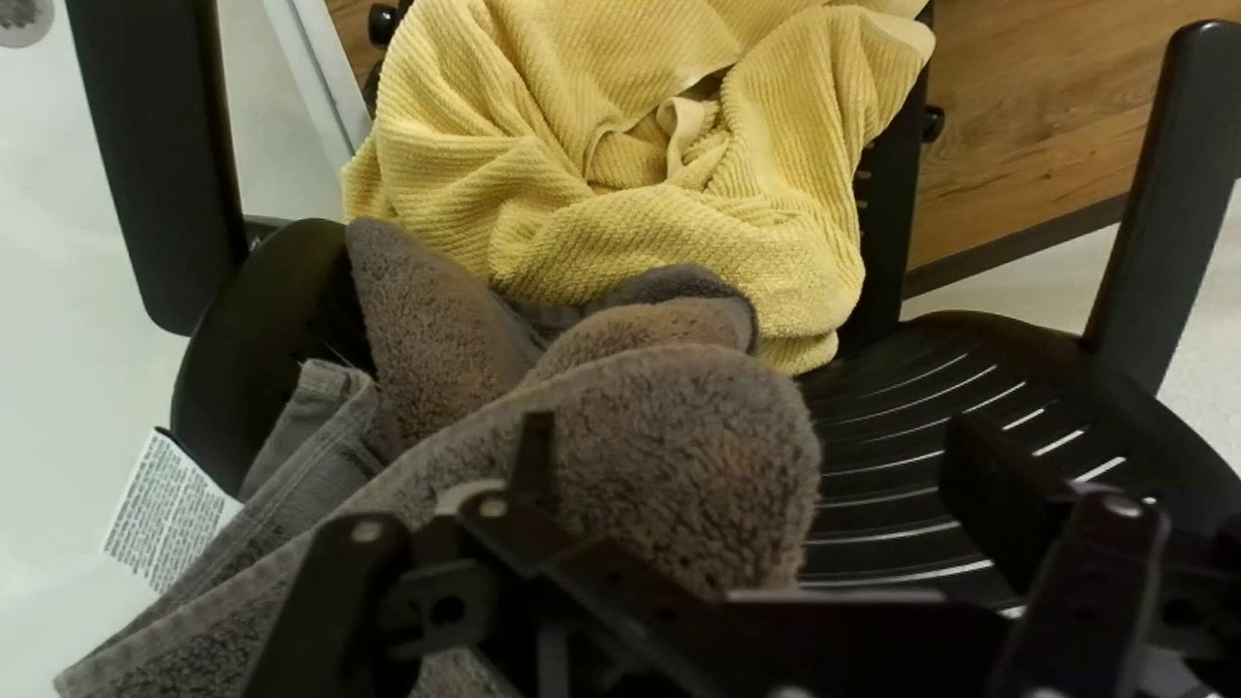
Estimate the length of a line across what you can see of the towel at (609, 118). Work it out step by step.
True span ~ 37.7 cm
Opposite edges: (387, 57), (851, 185)
Span in pixels = sqrt((851 - 387)**2 + (185 - 57)**2) = 481 px
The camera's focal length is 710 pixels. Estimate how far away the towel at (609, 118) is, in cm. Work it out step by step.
Distance from the camera = focal length * true span / span in pixels = 710 * 37.7 / 481 = 55.6 cm
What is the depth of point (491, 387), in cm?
28.1
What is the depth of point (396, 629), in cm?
10.8
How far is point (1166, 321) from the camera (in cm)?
42.9
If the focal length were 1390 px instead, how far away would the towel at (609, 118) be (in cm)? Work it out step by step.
Distance from the camera = focal length * true span / span in pixels = 1390 * 37.7 / 481 = 108.9 cm
